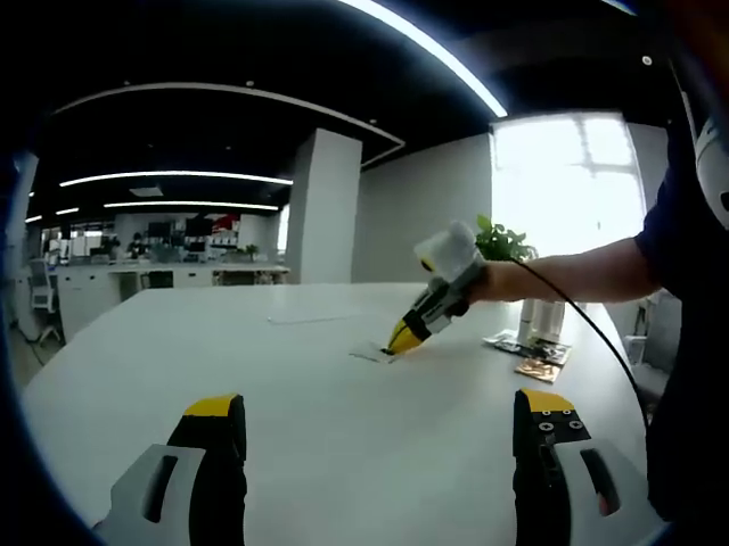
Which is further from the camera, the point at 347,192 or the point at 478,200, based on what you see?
the point at 347,192

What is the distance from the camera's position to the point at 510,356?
335 millimetres

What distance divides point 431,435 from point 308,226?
9.010 feet

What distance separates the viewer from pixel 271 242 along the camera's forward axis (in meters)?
4.857

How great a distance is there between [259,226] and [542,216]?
514.6 cm

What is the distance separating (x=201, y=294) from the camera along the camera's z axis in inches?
26.08

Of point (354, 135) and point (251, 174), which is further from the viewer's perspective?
point (251, 174)

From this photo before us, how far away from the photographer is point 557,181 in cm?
172.3

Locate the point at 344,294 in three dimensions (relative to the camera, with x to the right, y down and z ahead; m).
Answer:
(-0.116, 0.027, 0.891)

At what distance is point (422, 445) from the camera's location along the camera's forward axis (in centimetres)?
15.6

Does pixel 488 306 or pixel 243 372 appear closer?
pixel 243 372

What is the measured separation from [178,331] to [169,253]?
16.686 feet

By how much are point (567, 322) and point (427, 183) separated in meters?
2.750

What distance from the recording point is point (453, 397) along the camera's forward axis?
0.748 feet

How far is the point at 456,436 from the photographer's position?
0.542ft

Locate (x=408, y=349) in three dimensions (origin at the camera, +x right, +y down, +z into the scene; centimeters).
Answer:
(5.1, 9.9, 36.7)

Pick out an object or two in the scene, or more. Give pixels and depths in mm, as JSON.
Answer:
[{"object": "white pillar", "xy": [324, 205], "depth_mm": 2734}, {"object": "potted green plant", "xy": [501, 241], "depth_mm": 920}, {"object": "packet", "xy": [369, 352], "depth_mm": 349}]

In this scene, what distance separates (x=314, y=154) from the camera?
2544mm
